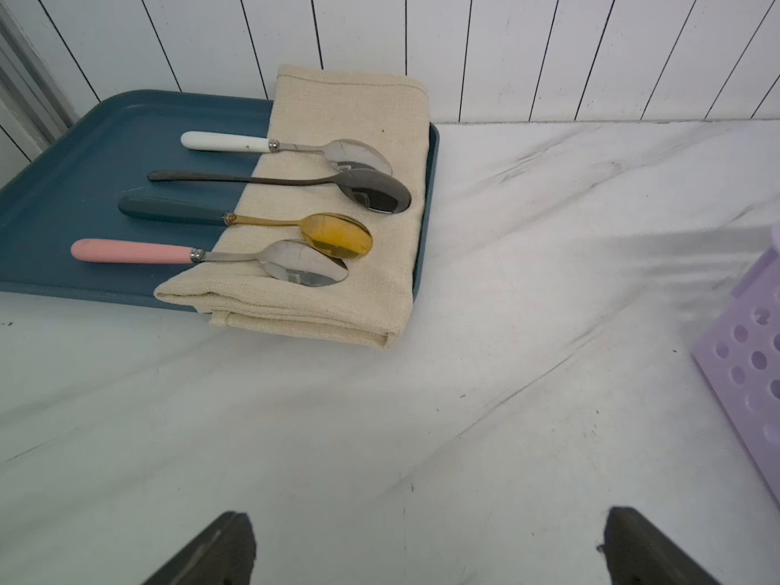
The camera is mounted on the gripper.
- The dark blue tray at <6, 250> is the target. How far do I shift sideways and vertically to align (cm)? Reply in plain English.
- 27.3 cm to the left and 0.9 cm up should do it.
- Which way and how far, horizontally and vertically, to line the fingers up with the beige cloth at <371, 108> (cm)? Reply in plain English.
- Needs 3.7 cm to the left and 8.8 cm up to point at the beige cloth at <371, 108>.
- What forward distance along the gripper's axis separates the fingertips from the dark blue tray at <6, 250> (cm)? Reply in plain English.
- Around 17.8 cm forward.
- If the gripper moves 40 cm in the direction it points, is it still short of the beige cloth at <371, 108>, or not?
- Nope
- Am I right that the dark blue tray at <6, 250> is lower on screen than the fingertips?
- Nope.
